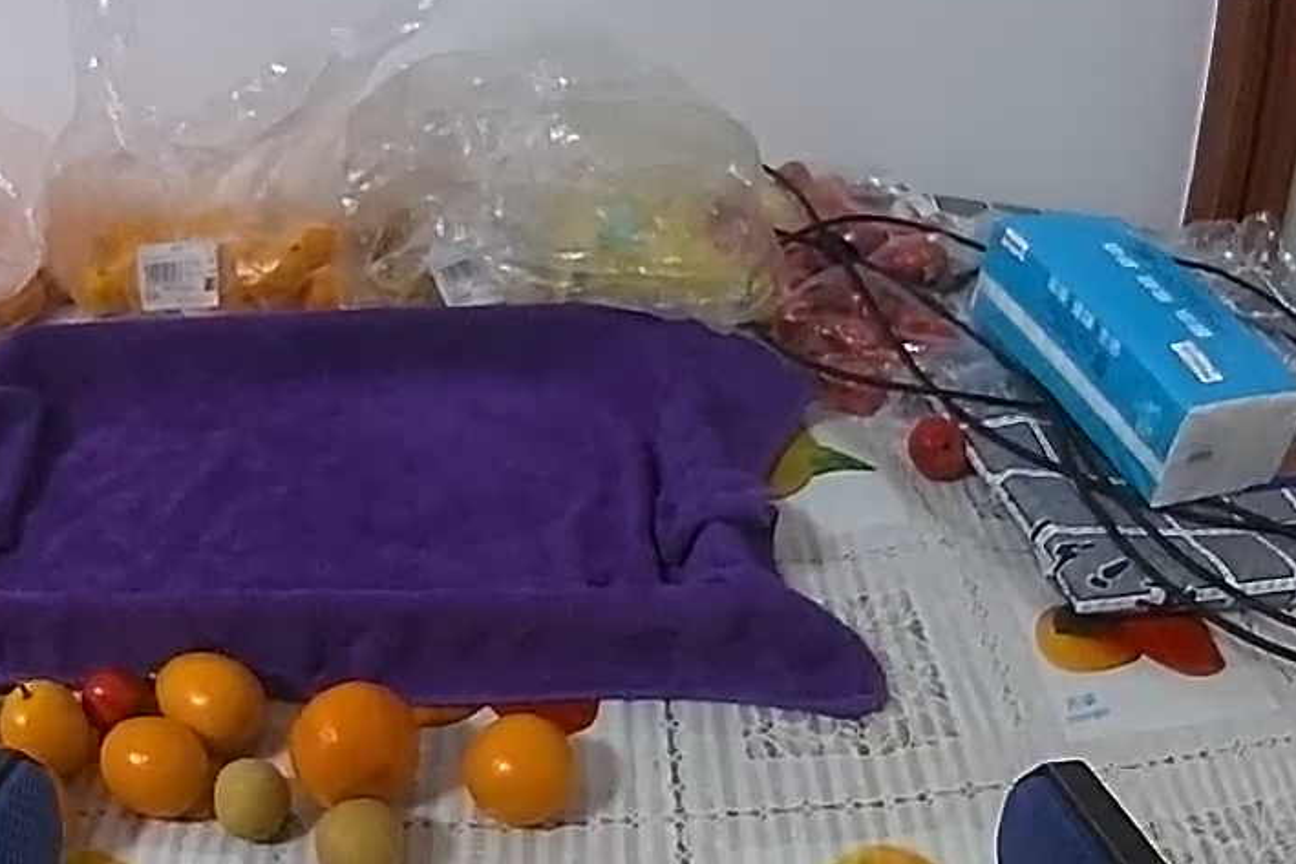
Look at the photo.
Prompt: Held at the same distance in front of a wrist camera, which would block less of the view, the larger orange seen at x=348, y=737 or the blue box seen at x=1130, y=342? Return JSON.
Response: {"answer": "the larger orange"}

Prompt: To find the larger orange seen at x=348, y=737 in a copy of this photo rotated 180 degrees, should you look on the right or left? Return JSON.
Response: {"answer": "right"}

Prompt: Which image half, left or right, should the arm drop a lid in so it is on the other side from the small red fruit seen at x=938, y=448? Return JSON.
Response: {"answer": "left"}

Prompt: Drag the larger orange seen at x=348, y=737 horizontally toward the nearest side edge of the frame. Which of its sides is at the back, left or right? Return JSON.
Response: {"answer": "right"}

